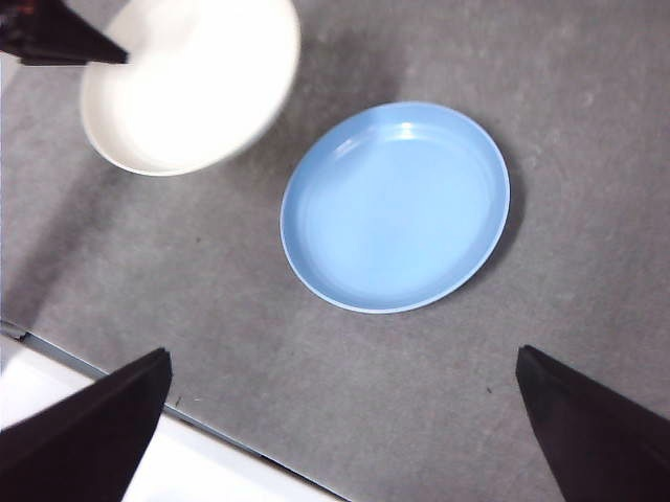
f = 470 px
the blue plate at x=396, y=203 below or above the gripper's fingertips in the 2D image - above
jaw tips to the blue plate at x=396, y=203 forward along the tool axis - 30.2 cm
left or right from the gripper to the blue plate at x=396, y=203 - right
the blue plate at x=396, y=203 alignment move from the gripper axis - right by 4.7 cm / down by 4.1 cm
